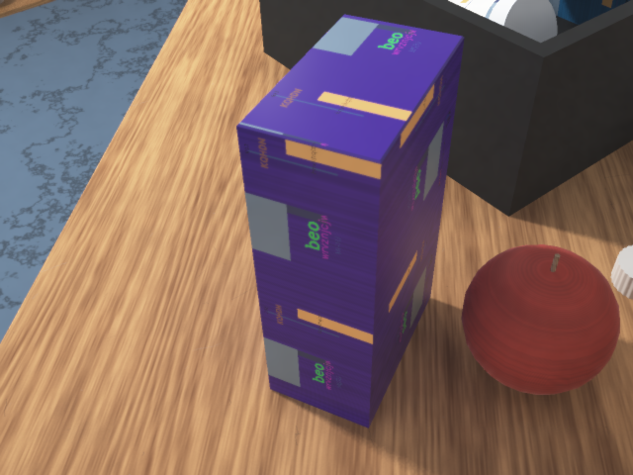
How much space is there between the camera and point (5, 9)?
2146 millimetres

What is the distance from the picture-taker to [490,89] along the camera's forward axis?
1.410 feet

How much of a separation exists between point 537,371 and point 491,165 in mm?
175

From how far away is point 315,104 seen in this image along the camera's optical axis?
0.26 metres

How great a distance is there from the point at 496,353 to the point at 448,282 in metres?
0.10

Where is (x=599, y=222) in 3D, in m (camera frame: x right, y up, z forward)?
(0.191, 0.010, 0.461)

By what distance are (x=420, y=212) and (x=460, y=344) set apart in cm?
10.7

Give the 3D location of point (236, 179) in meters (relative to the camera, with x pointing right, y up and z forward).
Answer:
(-0.059, 0.043, 0.506)

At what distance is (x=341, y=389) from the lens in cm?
33.9

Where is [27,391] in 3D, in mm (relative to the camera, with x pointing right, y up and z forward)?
(-159, -84, 375)

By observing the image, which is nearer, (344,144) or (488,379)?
(344,144)

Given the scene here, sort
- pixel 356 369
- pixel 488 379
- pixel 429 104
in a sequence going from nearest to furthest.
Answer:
1. pixel 429 104
2. pixel 356 369
3. pixel 488 379

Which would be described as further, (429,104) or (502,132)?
(502,132)

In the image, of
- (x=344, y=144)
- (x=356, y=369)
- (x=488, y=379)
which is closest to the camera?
(x=344, y=144)

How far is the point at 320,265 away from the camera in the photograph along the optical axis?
284mm

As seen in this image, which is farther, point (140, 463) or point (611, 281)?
point (611, 281)

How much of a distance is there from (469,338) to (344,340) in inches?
3.03

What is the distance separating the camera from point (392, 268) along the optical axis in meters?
0.30

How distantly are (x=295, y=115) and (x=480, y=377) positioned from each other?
0.640 ft

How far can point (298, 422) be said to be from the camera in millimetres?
356

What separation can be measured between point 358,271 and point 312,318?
0.150 ft

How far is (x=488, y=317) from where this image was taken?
334 millimetres

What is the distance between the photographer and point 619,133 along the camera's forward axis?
0.51m
